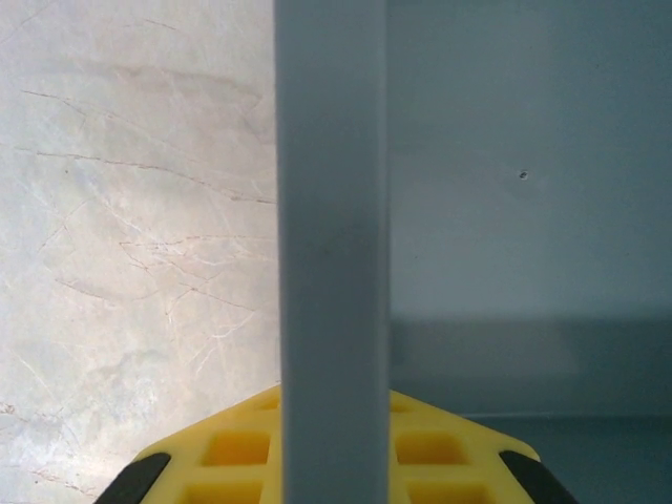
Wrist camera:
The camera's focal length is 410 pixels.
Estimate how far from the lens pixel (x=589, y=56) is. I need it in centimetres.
about 14.7 centimetres

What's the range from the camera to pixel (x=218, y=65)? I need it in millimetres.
about 151 millimetres

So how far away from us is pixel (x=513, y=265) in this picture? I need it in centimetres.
about 15.4 centimetres

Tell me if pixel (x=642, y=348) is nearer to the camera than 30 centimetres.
yep

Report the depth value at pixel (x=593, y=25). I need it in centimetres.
about 14.6 centimetres

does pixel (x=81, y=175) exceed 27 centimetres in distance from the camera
nope

